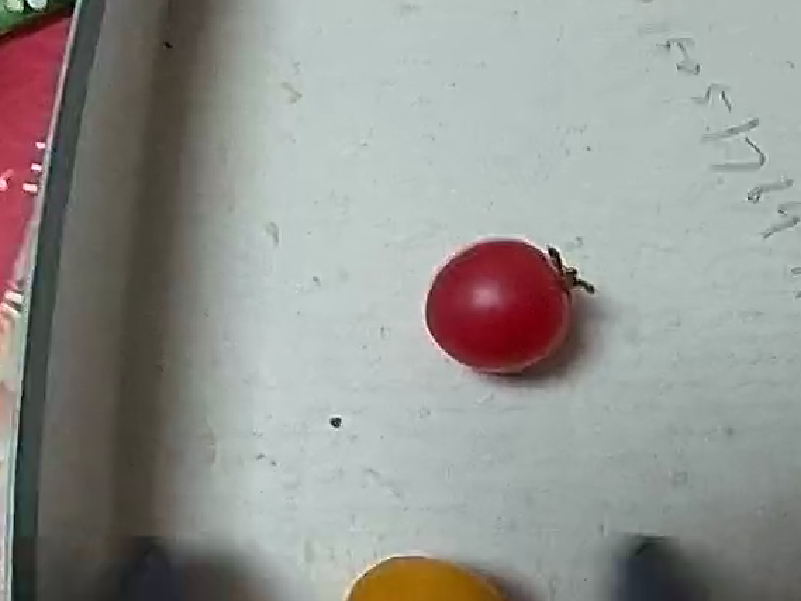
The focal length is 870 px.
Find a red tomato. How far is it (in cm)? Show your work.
Pixel: (500, 301)
Edge pixels: (437, 273), (566, 334)
Apparent size = sqrt((566 - 437)^2 + (334 - 273)^2) = 143 px
True size ≈ 2.1 cm
Depth = focal length * true size / apparent size = 870 * 2.1 / 143 = 12.8 cm
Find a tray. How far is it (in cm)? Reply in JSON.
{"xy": [375, 23], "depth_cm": 15.4}
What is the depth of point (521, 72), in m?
0.151
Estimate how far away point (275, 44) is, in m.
0.153
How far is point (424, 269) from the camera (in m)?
0.142
